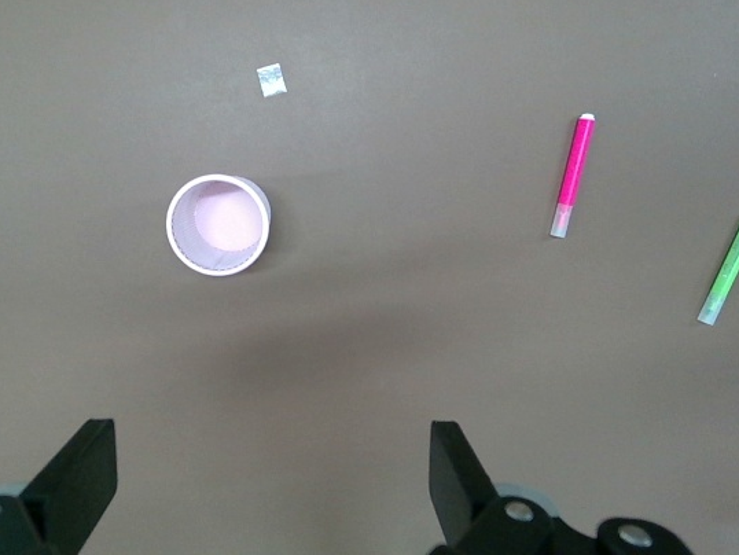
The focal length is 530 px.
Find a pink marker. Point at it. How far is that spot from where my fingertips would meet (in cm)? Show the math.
Where the fingertips would meet: pixel (274, 432), depth ≈ 16.4 cm
Pink marker: pixel (585, 125), depth ≈ 54.5 cm
Forward = object depth - fingertip depth = 54.5 - 16.4 = 38.1 cm
Right of the fingertips ≈ 29.7 cm
Down from the fingertips ≈ -17.1 cm
Straight-line distance = √(forward² + right² + down²) = √(38.1² + 29.7² + (-17.1)²) = 51.2 cm
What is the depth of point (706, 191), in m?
0.57
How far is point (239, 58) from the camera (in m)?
0.54
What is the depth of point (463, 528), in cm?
11.6
